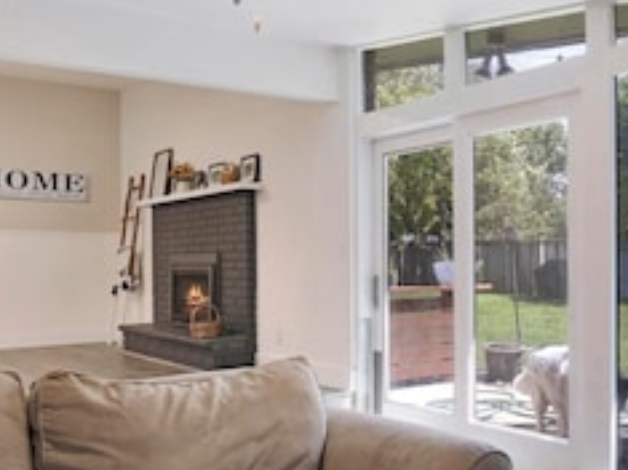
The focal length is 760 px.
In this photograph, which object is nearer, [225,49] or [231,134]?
[225,49]

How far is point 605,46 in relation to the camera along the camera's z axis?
11.3ft

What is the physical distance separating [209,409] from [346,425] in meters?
0.42

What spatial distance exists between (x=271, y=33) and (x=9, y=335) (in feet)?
16.0

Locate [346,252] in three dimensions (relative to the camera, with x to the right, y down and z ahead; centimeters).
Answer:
(23, 12, 493)

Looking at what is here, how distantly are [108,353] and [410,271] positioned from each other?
383 cm

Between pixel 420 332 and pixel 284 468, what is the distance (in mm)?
2527

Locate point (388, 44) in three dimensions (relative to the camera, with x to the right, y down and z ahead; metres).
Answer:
(0.48, -1.16, 4.75)

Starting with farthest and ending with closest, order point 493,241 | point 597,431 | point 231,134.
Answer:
point 231,134
point 493,241
point 597,431

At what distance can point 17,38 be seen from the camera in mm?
3900

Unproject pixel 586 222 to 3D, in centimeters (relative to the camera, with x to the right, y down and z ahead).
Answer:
(129, -5, 348)

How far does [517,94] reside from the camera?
151 inches

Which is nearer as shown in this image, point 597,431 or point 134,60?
point 597,431

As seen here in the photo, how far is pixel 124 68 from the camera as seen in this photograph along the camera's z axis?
4.22 meters

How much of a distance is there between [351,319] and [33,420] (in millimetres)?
3099

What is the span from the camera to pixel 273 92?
15.7 ft

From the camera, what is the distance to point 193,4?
3973 millimetres

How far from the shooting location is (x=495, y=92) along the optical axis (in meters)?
3.95

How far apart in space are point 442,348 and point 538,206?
1.05 m

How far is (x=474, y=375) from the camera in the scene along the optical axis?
164 inches

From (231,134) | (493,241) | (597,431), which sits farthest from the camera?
(231,134)

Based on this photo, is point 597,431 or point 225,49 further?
point 225,49

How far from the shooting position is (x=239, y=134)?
248 inches
